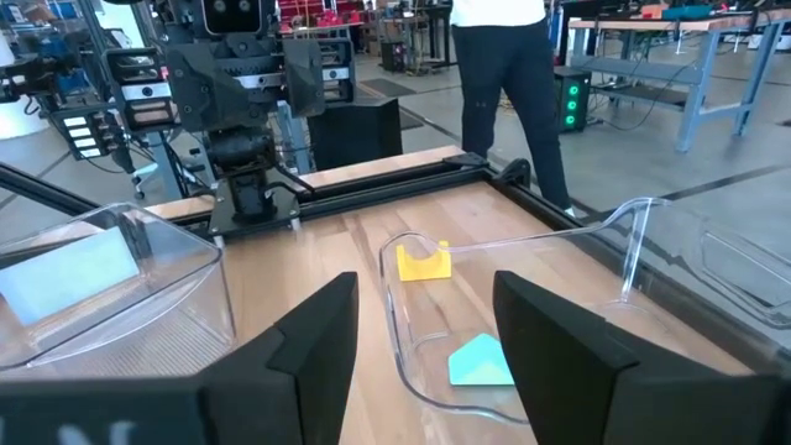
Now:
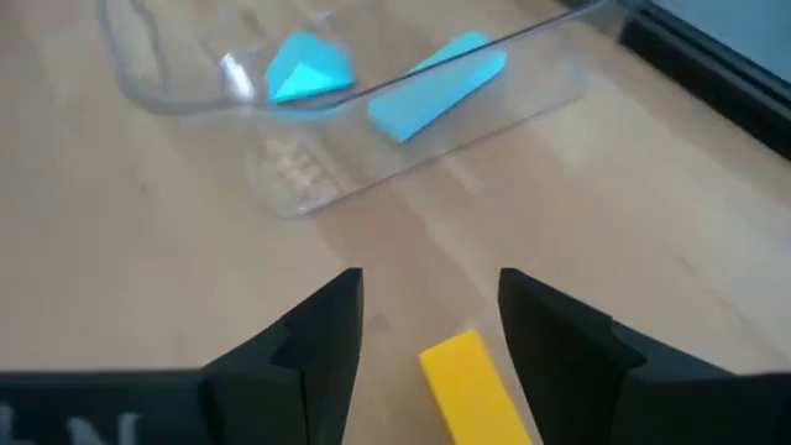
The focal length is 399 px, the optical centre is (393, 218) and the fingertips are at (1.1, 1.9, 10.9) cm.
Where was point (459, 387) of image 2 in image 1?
out of view
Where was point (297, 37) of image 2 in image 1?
[483, 338]
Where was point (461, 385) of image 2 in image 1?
out of view
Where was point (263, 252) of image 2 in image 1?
out of view
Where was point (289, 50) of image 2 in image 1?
[476, 347]
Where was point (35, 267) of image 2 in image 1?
out of view
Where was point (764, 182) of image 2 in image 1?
out of view
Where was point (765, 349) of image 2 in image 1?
out of view
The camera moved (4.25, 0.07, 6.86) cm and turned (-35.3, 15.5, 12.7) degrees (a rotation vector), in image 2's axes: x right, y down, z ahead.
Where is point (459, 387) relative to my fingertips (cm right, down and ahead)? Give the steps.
Match in image 1: out of view, so can't triangulate
Depth ≈ 17.8 cm
Right of the camera = (x - centre x) * depth / focal length = (459 - 393) * 17.8 / 399 = 2.9 cm
Down from the camera = (y - centre y) * depth / focal length = (387 - 218) * 17.8 / 399 = 7.5 cm
From the fingertips = (right, down, depth) - fingertips = (2.9, 7.5, 17.8) - (1.1, 1.9, 10.9) = (1.8, 5.6, 6.9) cm
Between the fingers? no
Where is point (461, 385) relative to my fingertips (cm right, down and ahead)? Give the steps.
Match in image 1: out of view, so can't triangulate
Depth ≈ 17.8 cm
Right of the camera = (x - centre x) * depth / focal length = (461 - 393) * 17.8 / 399 = 3.0 cm
Down from the camera = (y - centre y) * depth / focal length = (385 - 218) * 17.8 / 399 = 7.5 cm
From the fingertips = (right, down, depth) - fingertips = (3.0, 7.5, 17.8) - (1.1, 1.9, 10.9) = (1.9, 5.6, 6.9) cm
Between the fingers? no
